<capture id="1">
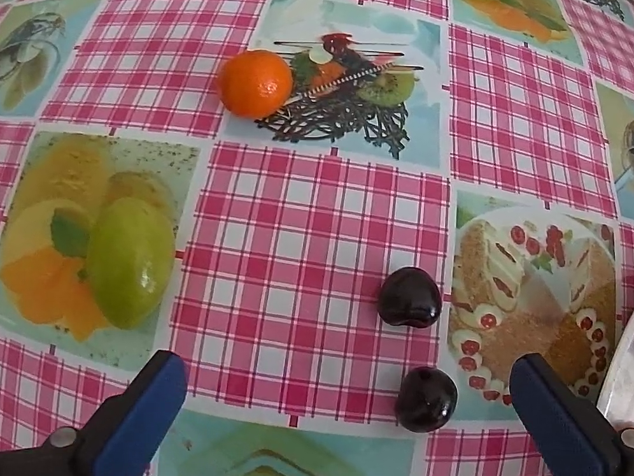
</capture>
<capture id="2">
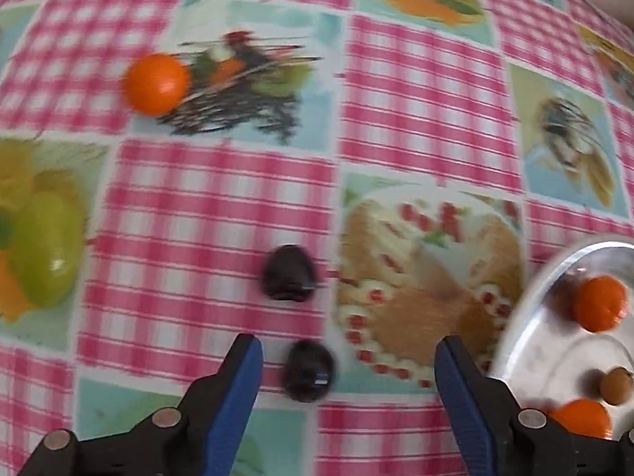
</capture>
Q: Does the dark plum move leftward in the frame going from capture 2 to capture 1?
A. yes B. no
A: B.
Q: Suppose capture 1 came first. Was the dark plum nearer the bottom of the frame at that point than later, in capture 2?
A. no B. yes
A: A.
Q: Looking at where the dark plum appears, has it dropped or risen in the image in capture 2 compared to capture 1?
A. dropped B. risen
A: A.
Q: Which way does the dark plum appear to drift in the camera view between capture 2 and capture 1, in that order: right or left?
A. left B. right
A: B.
